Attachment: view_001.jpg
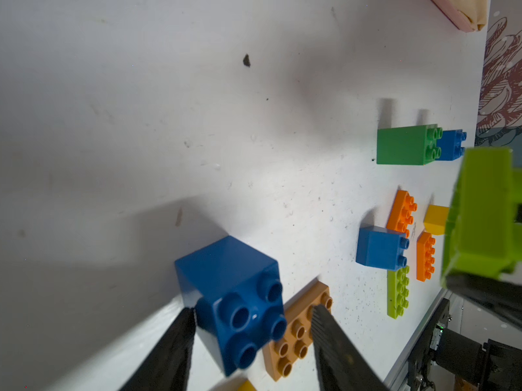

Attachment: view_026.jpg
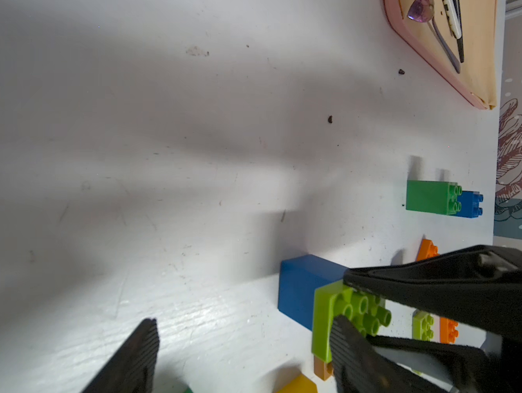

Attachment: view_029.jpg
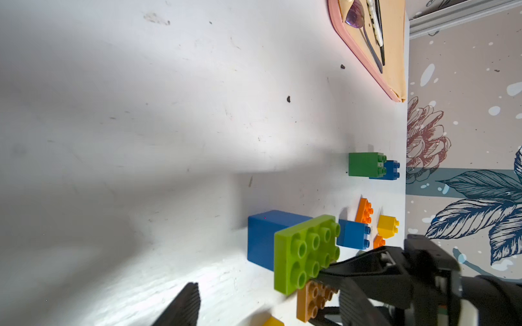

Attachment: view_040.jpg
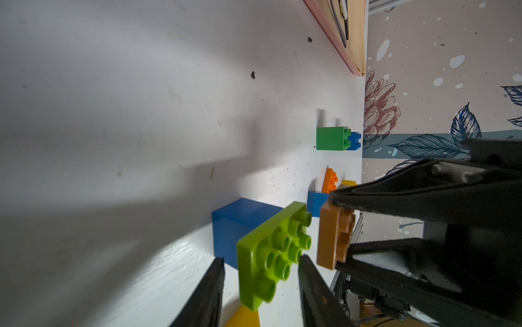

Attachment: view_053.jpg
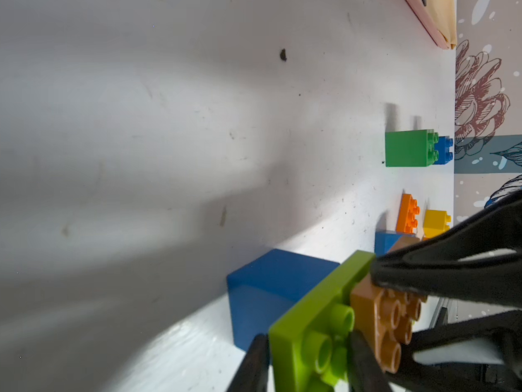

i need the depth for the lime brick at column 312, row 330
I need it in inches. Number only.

3.3

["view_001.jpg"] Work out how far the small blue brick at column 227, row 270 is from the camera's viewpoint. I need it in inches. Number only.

3.5

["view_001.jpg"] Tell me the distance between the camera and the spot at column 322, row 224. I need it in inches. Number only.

6.8

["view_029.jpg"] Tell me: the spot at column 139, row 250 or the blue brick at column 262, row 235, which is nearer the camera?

spot at column 139, row 250

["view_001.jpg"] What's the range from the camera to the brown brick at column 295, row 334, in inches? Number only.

5.8

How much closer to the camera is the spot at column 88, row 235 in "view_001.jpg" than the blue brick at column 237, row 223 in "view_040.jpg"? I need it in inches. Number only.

1.4

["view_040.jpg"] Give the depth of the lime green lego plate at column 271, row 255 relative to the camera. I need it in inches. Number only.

3.6

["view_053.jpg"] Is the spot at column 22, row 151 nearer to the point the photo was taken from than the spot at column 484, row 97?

yes

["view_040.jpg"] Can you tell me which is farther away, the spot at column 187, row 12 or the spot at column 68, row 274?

spot at column 187, row 12

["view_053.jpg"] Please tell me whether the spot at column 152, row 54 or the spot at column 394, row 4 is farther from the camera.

spot at column 394, row 4

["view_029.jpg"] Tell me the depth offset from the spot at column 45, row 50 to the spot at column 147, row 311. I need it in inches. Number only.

1.1

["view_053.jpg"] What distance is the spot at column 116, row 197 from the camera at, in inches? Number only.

3.5

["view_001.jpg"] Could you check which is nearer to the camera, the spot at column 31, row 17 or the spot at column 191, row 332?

spot at column 31, row 17

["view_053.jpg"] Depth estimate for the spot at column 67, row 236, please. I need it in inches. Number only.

3.2

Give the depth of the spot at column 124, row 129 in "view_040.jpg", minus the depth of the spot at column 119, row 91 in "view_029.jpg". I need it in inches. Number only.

-0.9

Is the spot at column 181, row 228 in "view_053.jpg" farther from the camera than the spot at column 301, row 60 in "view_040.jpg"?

no

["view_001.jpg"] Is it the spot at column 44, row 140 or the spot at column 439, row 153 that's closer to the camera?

spot at column 44, row 140

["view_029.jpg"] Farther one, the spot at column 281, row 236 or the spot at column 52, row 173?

spot at column 281, row 236

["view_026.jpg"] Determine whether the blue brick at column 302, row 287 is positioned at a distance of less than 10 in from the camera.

yes

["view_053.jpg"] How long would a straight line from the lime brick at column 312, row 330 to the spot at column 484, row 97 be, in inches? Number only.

30.4

